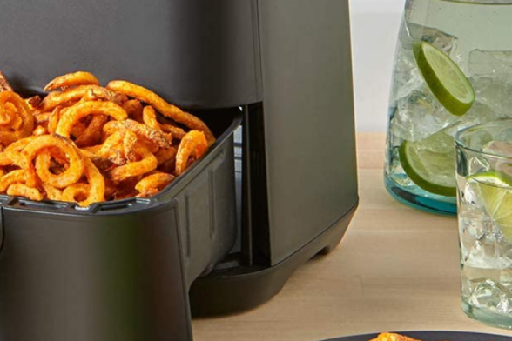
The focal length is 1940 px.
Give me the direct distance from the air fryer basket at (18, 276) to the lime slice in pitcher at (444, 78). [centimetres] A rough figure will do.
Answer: ~34 cm
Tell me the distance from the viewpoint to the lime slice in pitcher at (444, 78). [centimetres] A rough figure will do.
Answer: About 109 cm from the camera.
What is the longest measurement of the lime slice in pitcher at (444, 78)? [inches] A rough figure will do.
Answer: About 2 in, I think.
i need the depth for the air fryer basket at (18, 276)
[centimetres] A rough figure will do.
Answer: The camera is 85 cm from the air fryer basket at (18, 276).
